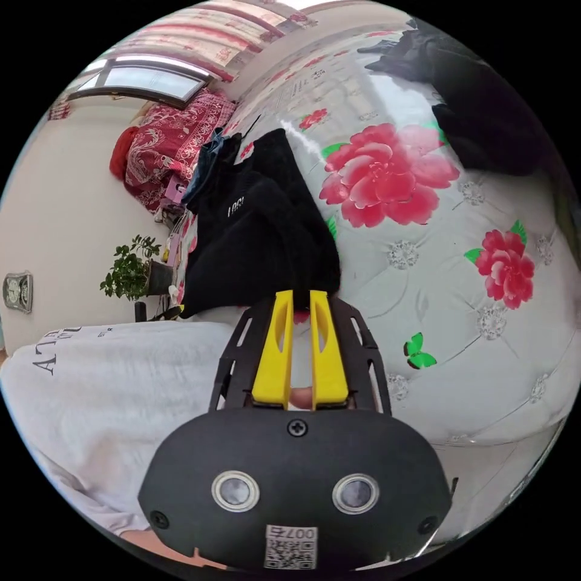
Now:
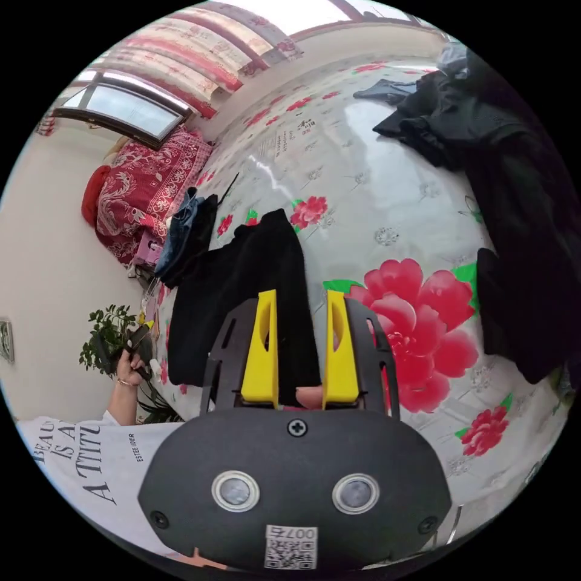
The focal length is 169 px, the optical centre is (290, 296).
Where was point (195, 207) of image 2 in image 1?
[221, 141]
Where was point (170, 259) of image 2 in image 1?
[197, 184]
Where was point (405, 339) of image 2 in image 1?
[382, 165]
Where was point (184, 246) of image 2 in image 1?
[211, 169]
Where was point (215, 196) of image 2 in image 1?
[239, 133]
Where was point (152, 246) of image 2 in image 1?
[180, 189]
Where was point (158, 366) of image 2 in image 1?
[175, 289]
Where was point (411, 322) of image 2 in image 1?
[386, 154]
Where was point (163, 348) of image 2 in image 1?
[182, 273]
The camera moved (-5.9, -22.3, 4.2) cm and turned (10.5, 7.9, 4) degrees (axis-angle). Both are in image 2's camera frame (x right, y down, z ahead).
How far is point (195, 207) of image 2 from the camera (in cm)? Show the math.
Match in image 1: (221, 141)
Lens distortion: too large to triangulate
Estimated depth ~ 57.4 cm
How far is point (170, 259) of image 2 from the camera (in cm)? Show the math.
Match in image 1: (197, 184)
Lens distortion: too large to triangulate
Estimated depth ~ 62.7 cm
